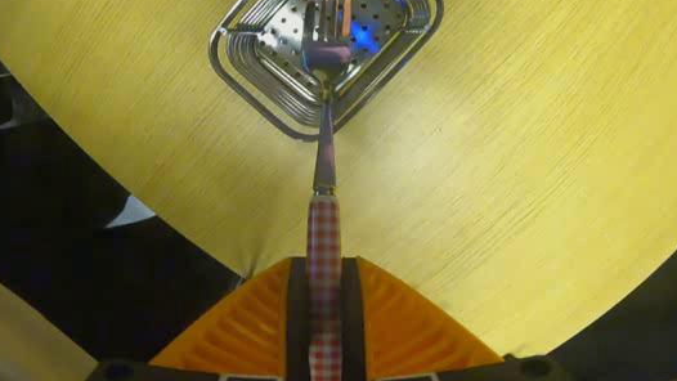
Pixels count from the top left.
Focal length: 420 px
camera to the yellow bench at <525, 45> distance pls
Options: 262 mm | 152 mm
262 mm
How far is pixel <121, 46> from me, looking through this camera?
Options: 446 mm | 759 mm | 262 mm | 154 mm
262 mm
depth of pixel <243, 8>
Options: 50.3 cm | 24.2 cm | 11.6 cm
24.2 cm
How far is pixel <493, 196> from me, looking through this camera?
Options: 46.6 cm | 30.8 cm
30.8 cm
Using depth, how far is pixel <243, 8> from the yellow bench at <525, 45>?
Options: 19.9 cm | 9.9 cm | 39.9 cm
19.9 cm
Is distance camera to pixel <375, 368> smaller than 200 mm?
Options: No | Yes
Yes
